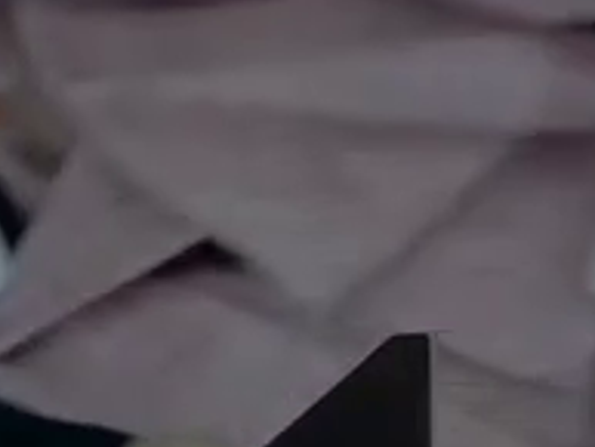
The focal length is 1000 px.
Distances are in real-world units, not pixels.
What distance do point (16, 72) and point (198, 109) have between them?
0.124ft

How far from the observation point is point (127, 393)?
0.185 meters

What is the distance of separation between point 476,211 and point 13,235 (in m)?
0.089

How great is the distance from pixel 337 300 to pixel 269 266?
1.5 cm

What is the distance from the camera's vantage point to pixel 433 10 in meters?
0.172

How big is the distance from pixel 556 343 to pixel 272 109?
0.071 metres

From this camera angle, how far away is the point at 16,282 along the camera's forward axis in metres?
0.193

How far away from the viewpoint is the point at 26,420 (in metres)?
0.209

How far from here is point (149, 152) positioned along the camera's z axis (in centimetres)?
17.8

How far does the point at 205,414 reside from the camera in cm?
18.3

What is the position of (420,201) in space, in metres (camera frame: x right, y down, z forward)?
(0.022, -0.004, 0.174)

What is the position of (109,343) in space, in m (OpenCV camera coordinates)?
(-0.033, 0.021, 0.185)

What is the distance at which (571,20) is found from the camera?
166 millimetres

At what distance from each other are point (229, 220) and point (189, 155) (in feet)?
0.043

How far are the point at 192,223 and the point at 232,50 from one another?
31 mm

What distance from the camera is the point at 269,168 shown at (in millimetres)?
171

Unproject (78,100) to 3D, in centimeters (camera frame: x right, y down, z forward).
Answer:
(-3.9, -2.2, 18.8)

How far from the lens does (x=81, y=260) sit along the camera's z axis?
0.607 feet
